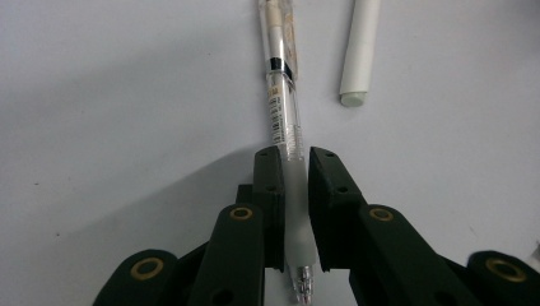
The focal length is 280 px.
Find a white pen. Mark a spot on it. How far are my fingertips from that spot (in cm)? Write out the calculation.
Where the fingertips would meet: pixel (293, 171), depth ≈ 11.4 cm
White pen: pixel (354, 79), depth ≈ 12.2 cm
Ahead = object depth − fingertip depth = 12.2 − 11.4 = 0.8 cm
Right of the fingertips ≈ 2.8 cm
Down from the fingertips ≈ -4.0 cm
Straight-line distance = √(ahead² + right² + down²) = √(0.8² + 2.8² + (-4.0)²) = 4.9 cm
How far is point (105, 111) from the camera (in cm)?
10.2
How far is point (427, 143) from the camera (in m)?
0.143
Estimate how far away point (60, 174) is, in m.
0.094
